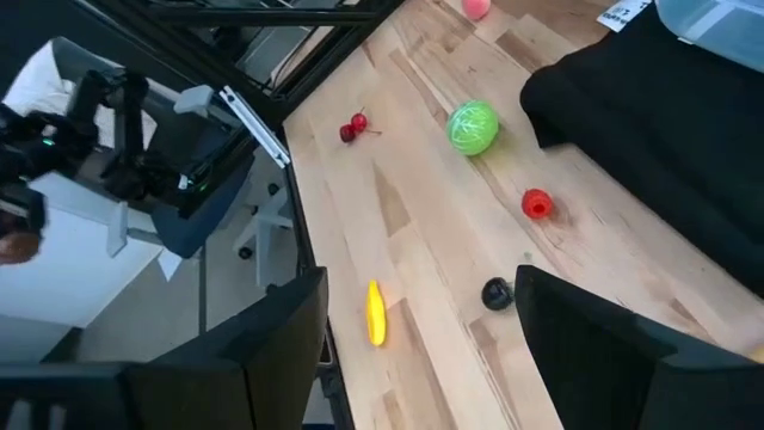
> 600 mm forward along the gripper axis — would that still leave it short of the plain green ball? True or false?
false
> How far left or right of the fingertips is the plain green ball?
66 mm to the right or so.
